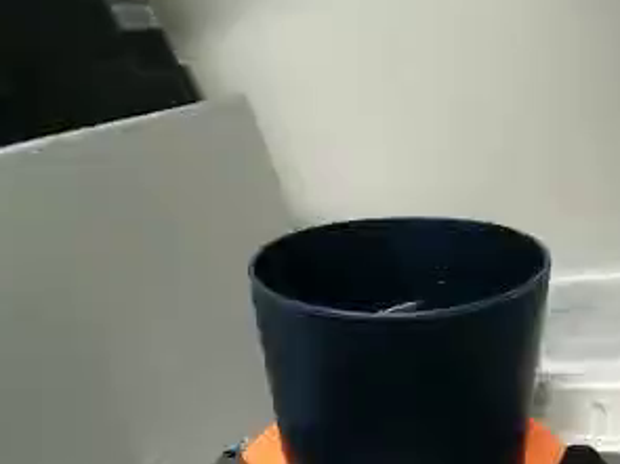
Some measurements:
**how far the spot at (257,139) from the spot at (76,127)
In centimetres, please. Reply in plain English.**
Straight-line distance, the spot at (257,139) to the spot at (76,127): 15.7 centimetres.

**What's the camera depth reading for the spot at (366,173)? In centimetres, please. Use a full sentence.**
From where the picture was taken, the spot at (366,173) is about 55.6 centimetres away.

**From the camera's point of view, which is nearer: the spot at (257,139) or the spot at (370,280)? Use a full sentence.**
Depth-wise, of the spot at (257,139) and the spot at (370,280), the nearer is the spot at (370,280).

